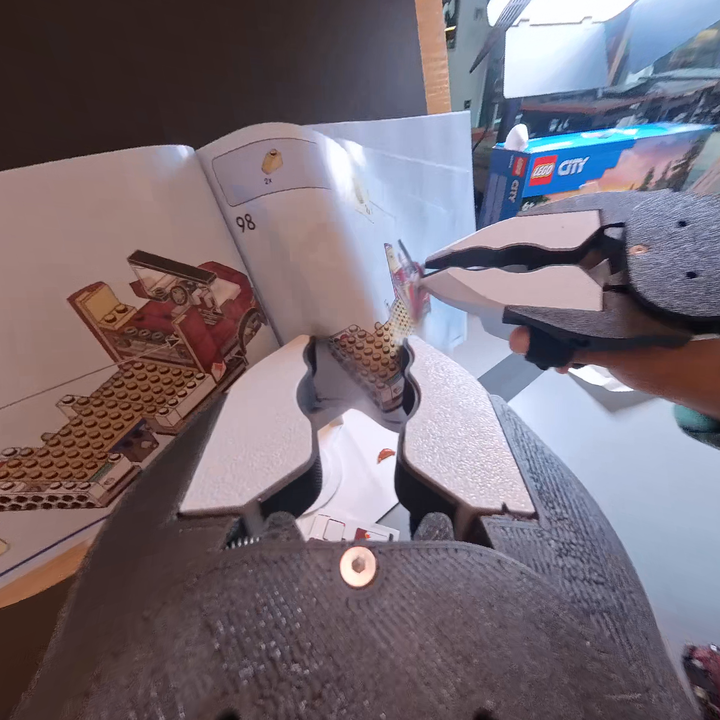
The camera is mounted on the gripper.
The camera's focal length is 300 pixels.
What is the depth value of the point at (x=277, y=418), in mm? Reply in plain English. -> It's about 84 mm away.
how far the point at (x=277, y=418) from the point at (x=623, y=413)
Report lengths in mm. Reply in plain English. -> Around 420 mm, point to point.
The point at (x=92, y=495) or the point at (x=623, y=413), farther from camera? Reply in plain English. -> The farther one is the point at (x=623, y=413).
In this picture, how far from the camera is the point at (x=685, y=172), in mm? Reply in plain English. -> Maybe 414 mm.
Is the point at (x=526, y=468) farther from the camera than the point at (x=346, y=394)? Return a boolean. -> False
Depth estimate for the point at (x=427, y=389), please. Report lengths in mm. Reply in plain English. -> The depth is 96 mm.
Distance, the point at (x=526, y=468) to the point at (x=685, y=172), in mm? Reply in plain English. -> I'd say 604 mm.
Quick check: how far is the point at (x=92, y=495) from the point at (x=346, y=394), in mm? Reply in plain English. -> About 115 mm, straight-line.
